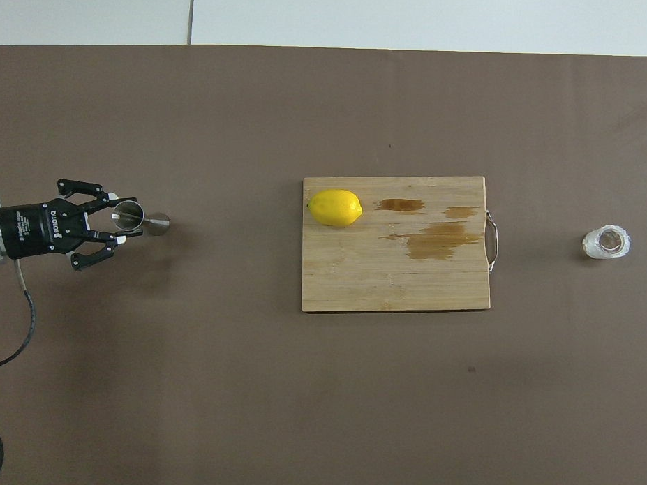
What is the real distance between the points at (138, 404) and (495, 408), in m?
0.619
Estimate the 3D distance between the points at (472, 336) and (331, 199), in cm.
34.8
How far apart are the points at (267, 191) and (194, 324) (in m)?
0.272
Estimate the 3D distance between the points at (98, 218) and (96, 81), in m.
0.271
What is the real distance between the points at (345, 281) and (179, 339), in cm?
31.1
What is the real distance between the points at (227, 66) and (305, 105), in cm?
17.1
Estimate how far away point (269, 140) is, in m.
0.898
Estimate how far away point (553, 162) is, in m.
0.900
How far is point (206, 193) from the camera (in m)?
0.888
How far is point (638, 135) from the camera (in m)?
0.914
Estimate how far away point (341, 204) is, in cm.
81.3
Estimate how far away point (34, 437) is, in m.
0.818
